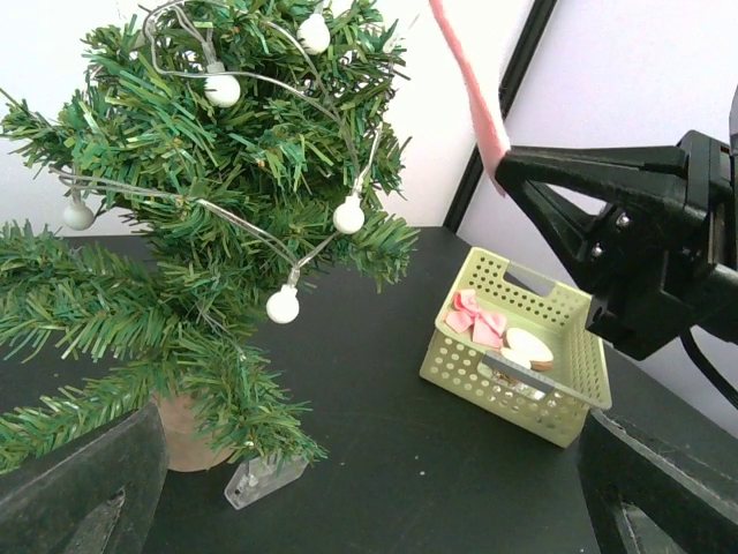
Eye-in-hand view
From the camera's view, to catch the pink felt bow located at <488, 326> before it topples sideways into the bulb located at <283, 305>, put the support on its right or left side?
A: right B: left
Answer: B
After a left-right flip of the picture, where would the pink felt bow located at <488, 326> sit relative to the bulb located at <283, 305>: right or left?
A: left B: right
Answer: A
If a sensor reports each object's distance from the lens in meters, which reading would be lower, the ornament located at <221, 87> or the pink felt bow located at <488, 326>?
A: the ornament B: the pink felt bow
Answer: A
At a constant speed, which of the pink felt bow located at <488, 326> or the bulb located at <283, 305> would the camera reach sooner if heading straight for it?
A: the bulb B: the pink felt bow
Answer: A
